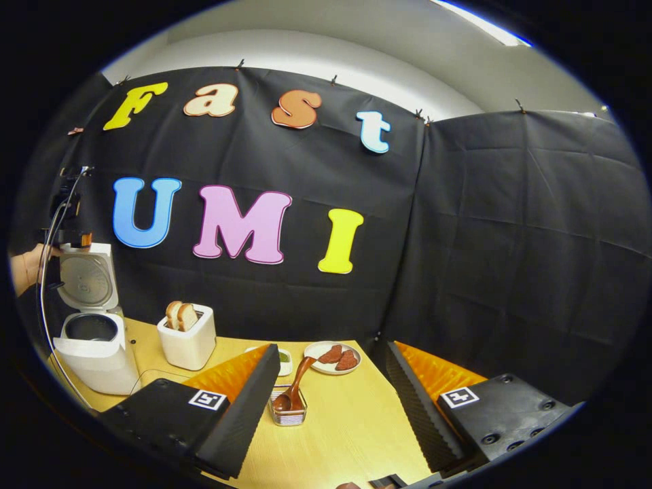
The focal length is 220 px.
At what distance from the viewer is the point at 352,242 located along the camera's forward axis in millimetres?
923

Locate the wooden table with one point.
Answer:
(352,435)

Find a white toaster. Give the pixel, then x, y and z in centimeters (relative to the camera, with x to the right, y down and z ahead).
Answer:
(189, 343), at (-36.9, 29.5, 43.7)

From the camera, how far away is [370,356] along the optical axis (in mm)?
1031

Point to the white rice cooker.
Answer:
(94,346)

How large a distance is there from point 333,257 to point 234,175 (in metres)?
0.551

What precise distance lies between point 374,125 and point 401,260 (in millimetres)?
787

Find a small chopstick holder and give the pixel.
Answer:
(288,415)

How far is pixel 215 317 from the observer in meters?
0.767

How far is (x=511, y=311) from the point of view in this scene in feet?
1.696

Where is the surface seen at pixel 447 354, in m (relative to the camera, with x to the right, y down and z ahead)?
(0.496, 0.511, 0.676)

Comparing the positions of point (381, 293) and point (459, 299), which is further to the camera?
point (381, 293)

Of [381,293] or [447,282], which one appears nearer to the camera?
[447,282]

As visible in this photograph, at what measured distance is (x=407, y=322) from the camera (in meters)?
0.909

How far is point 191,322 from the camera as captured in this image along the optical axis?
1.653 feet

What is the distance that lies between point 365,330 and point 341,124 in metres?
1.134

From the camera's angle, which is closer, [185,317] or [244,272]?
[185,317]

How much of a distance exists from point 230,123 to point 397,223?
0.914 meters

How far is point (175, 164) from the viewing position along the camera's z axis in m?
0.659

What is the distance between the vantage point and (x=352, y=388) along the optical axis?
0.502 metres

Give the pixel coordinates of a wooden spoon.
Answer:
(304, 365)

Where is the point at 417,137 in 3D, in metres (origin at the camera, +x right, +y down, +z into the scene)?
(0.512, -0.694, 1.016)
